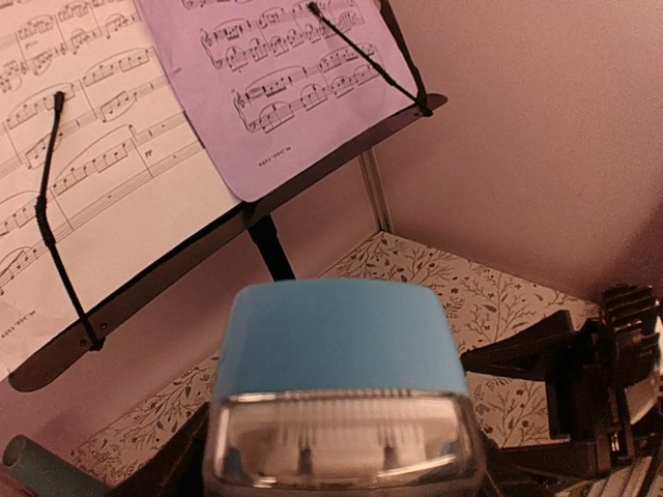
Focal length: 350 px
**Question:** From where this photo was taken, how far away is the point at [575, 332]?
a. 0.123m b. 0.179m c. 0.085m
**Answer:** b

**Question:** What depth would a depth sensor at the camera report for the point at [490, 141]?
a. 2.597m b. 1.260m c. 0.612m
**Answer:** c

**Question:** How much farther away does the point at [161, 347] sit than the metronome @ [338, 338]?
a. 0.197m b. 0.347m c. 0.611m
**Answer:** c

